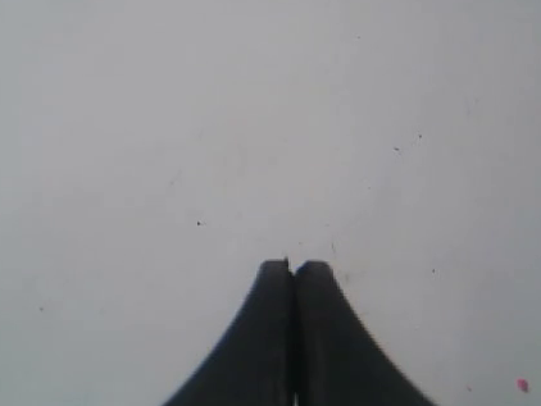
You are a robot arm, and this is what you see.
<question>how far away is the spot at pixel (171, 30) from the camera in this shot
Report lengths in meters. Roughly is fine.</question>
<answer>0.43 m</answer>
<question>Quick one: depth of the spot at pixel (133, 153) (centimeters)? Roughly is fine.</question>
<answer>35 cm</answer>
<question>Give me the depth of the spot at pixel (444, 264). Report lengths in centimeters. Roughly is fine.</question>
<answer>28 cm</answer>
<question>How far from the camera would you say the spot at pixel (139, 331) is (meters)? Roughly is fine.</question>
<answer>0.28 m</answer>
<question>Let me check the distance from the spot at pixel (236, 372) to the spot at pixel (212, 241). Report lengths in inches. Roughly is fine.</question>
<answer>9 in</answer>
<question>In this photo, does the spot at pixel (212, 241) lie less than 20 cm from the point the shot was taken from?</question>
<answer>No</answer>
